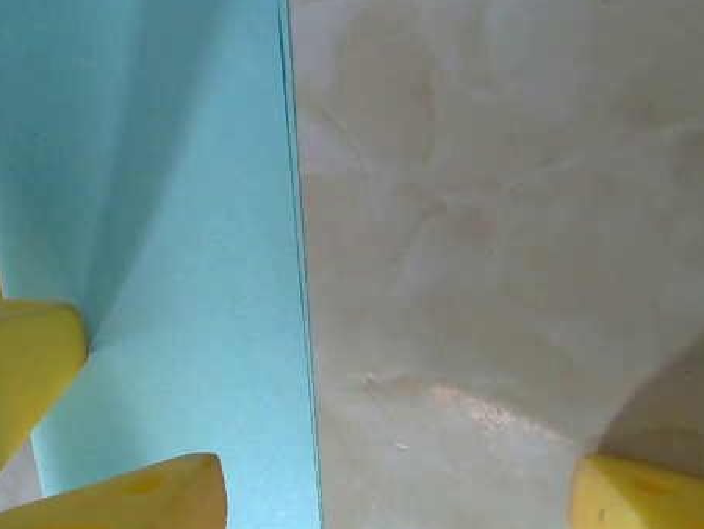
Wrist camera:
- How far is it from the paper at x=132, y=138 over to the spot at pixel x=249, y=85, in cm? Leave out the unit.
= 3.9
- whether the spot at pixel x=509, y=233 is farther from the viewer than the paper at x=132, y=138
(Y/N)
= N.
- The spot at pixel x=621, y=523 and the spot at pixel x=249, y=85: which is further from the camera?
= spot at pixel x=249, y=85
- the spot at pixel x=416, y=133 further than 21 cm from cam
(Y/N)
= N.
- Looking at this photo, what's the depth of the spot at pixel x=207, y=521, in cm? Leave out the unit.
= 8.8
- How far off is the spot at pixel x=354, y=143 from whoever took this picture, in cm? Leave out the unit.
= 10.3
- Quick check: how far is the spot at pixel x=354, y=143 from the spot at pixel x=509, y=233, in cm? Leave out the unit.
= 3.1
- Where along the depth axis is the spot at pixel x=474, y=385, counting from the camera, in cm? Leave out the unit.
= 9.9
